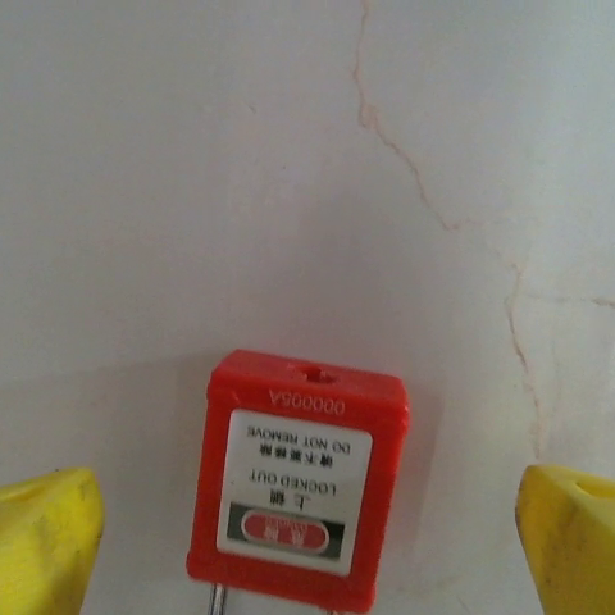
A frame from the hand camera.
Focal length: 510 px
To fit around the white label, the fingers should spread 1.0 in.
